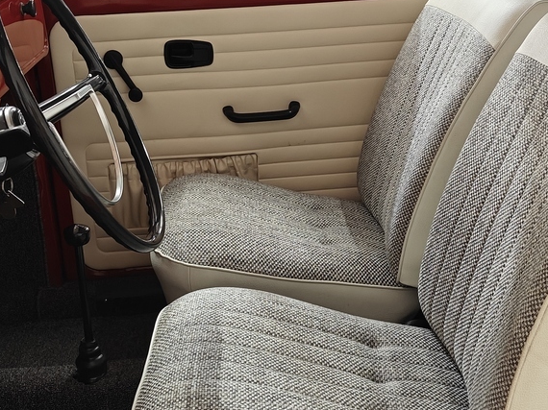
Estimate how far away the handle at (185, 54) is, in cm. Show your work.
Edges: (163, 53), (214, 53)
Actual size ≈ 10.8 cm
Apparent size = 214 − 163 = 51 px
Focal length ≈ 960 px
Depth = focal length × actual size / apparent size = 960 × 10.8 / 51 = 203.3 cm
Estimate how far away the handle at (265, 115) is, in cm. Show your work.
Edges: (223, 114), (299, 109)
Actual size ≈ 16.6 cm
Apparent size = √((299 − 223)² + (114 − 109)²) = 76 px
Depth = focal length × actual size / apparent size = 960 × 16.6 / 76 = 209.7 cm
